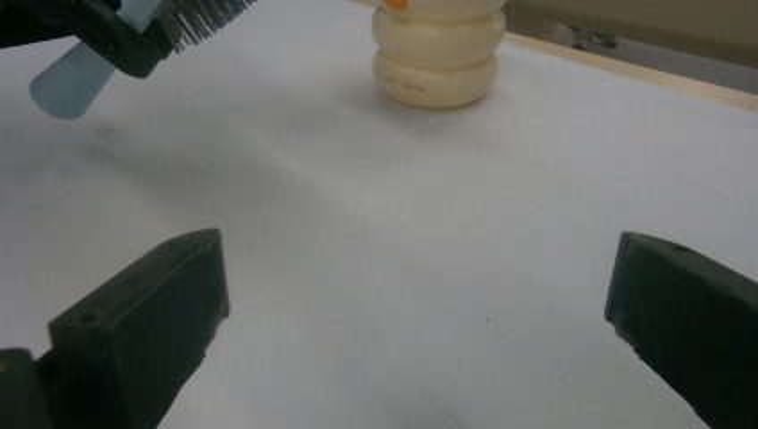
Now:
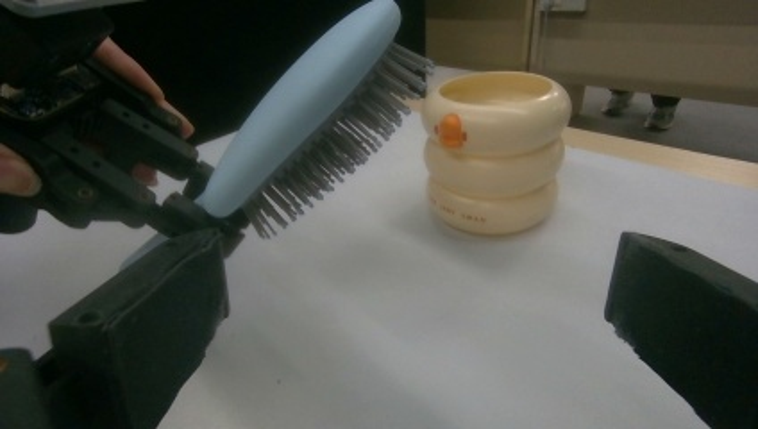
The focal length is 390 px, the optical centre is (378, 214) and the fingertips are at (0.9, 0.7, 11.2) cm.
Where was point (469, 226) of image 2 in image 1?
[409, 97]
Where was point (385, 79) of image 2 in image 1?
out of view
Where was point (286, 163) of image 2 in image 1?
out of view
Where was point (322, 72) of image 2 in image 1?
out of view
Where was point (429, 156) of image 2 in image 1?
[377, 27]
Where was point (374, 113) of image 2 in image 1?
out of view
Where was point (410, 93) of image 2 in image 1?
out of view
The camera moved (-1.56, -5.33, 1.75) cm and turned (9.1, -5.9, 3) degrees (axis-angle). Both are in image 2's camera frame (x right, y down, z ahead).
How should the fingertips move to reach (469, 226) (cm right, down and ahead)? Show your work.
Same point in image 1: (409, 97)
Lens distortion: small
With the camera's turn undone = (409, 97) rotated by (-9.1, 5.9, -3) degrees = (444, 159)
Parallax in y = 159 − 226 = -67 px
Pixels from centre = 159 − 214 = -55 px
Depth = (focal length × move down − pixels from centre × move ahead) / parallax = (390 × (-5.33) − (-55) × 1.75) / (-67) = (-2078.7 − (-96.25)) / (-67) = -1982.45 / (-67) = 29.6 cm
Right of the camera = (x − centre x) × depth / focal length = (469 − 378) × 29.6 / 390 = 6.9 cm
Down from the camera = (y − centre y) × depth / focal length = (226 − 214) × 29.6 / 390 = 0.9 cm
From the fingertips = (right, down, depth) − fingertips = (6.9, 0.9, 29.6) − (0.9, 0.7, 11.2) = (6.0, 0.2, 18.4) cm
Is that point where the fingertips would close? no
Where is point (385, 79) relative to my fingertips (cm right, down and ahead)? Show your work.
Same point in image 1: out of view, so can't triangulate
Depth by eye ≈ 15.8 cm
Right of the camera = (x − centre x) × depth / focal length = (385 − 378) × 15.8 / 390 = 0.3 cm
Down from the camera = (y − centre y) × depth / focal length = (79 − 214) × 15.8 / 390 = -5.5 cm
From the fingertips = (right, down, depth) − fingertips = (0.3, -5.5, 15.8) − (0.9, 0.7, 11.2) = (-0.6, -6.2, 4.6) cm
Is that point where the fingertips would close? no
